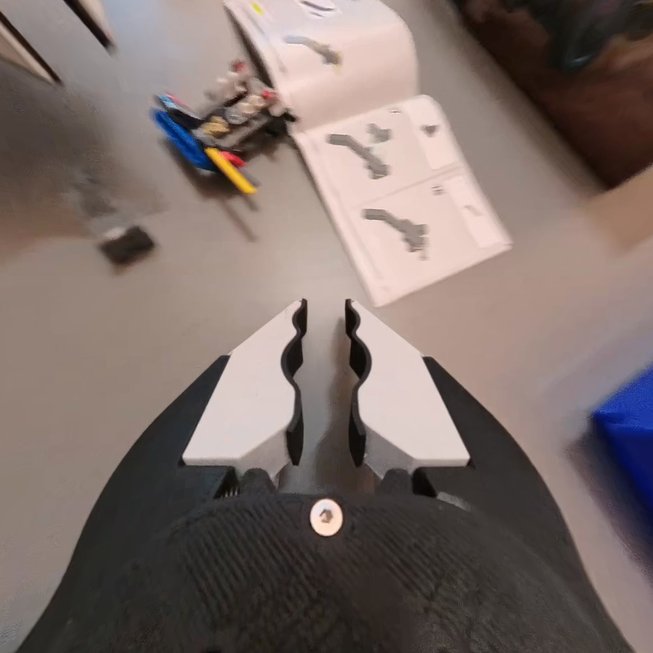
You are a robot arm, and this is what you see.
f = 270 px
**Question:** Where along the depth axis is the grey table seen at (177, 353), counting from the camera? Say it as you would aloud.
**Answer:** sixteen centimetres

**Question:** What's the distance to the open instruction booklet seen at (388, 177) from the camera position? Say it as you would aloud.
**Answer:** nineteen centimetres

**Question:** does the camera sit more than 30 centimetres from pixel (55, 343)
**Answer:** no

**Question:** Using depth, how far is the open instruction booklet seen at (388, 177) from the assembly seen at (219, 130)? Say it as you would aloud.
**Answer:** eleven centimetres

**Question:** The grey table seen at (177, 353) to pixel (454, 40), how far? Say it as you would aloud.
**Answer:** thirty-two centimetres

